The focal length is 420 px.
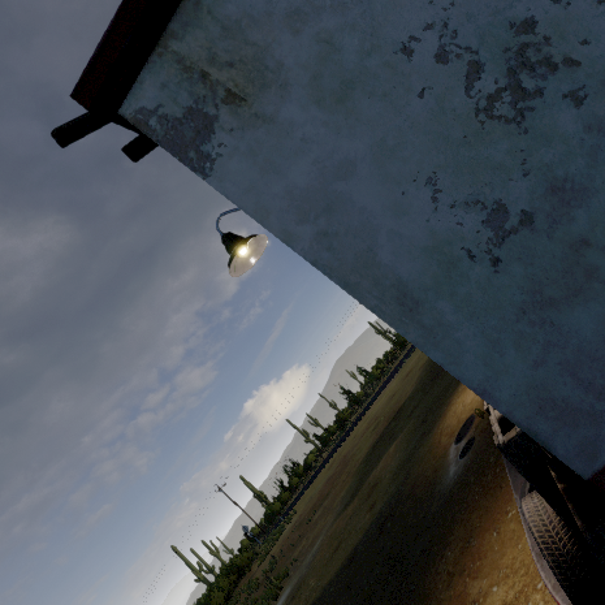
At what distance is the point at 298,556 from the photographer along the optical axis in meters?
18.5

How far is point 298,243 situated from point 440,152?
0.85 meters

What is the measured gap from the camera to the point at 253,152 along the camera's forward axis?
2265mm

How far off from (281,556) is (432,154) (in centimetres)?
2643

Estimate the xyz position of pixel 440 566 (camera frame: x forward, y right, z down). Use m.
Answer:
(4.93, 1.63, 3.06)

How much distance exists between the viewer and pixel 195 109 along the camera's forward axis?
7.75 ft

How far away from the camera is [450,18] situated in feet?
6.13

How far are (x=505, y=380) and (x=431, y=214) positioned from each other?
0.87 metres

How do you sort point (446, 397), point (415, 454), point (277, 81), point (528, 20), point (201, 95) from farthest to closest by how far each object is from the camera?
point (446, 397), point (415, 454), point (201, 95), point (277, 81), point (528, 20)

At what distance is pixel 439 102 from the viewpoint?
1.92 metres

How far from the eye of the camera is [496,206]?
187cm

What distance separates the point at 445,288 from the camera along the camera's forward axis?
198 cm

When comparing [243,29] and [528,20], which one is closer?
[528,20]

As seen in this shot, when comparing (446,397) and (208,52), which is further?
(446,397)

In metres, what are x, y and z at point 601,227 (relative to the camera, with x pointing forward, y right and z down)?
(1.73, 1.34, -0.34)

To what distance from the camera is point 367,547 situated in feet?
29.9

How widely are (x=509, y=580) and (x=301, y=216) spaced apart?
351 centimetres

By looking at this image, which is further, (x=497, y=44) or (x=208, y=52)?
(x=208, y=52)

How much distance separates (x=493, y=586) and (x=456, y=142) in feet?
12.4

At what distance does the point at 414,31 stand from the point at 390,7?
18cm

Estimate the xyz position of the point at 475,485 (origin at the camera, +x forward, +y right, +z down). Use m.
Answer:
(5.44, 2.30, 2.39)

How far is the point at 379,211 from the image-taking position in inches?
81.1

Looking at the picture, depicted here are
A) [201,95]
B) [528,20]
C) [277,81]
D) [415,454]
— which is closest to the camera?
[528,20]
